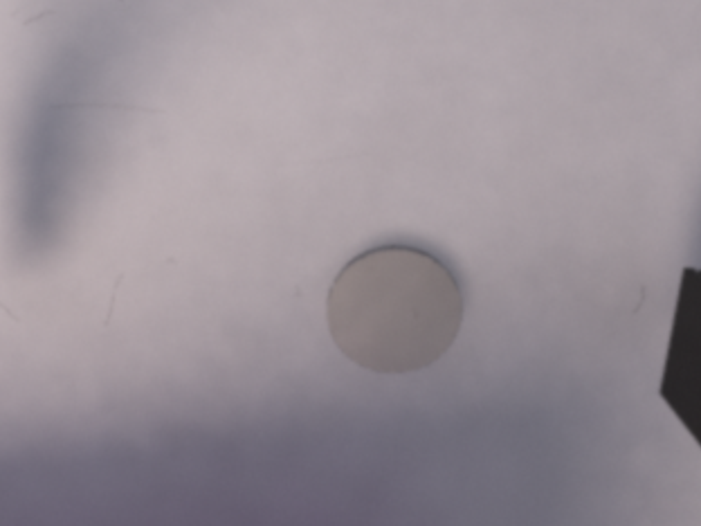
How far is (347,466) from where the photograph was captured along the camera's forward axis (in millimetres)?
159

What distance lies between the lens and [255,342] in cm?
14.9

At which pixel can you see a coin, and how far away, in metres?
(394,309), 0.146 metres

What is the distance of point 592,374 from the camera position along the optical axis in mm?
155

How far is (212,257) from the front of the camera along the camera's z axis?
0.142m

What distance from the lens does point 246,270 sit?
0.144m

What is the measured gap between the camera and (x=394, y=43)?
13.1 centimetres
